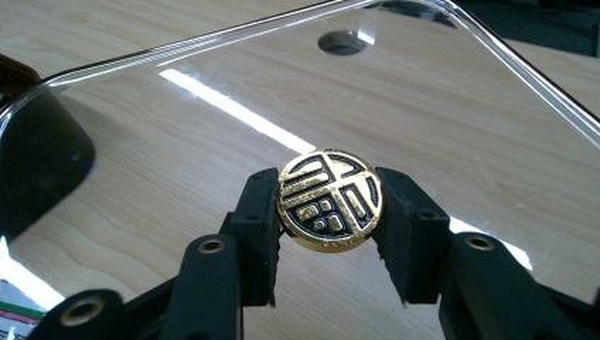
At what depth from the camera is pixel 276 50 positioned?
31.5cm

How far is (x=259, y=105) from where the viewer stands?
262mm

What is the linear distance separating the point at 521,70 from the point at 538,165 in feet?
0.380

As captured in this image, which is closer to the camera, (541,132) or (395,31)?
(541,132)

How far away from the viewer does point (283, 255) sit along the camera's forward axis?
18.0 cm

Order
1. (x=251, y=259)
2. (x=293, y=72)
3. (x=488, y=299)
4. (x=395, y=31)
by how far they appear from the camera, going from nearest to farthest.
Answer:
1. (x=488, y=299)
2. (x=251, y=259)
3. (x=293, y=72)
4. (x=395, y=31)

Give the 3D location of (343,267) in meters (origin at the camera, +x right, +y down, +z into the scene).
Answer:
(0.025, 0.055, 0.174)

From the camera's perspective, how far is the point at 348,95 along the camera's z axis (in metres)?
0.265

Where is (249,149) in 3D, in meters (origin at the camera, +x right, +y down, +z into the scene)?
(-0.037, -0.015, 0.232)

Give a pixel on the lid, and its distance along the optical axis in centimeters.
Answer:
(214, 119), 25.4 centimeters

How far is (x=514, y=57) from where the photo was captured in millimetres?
291

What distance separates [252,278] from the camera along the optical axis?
0.241 feet

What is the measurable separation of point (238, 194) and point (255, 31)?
21.5 cm

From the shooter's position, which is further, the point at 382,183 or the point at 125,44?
the point at 125,44

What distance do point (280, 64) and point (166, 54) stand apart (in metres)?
0.123

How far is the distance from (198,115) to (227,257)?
215 mm

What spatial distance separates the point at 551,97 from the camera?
0.255 metres

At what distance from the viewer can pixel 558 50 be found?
294 millimetres
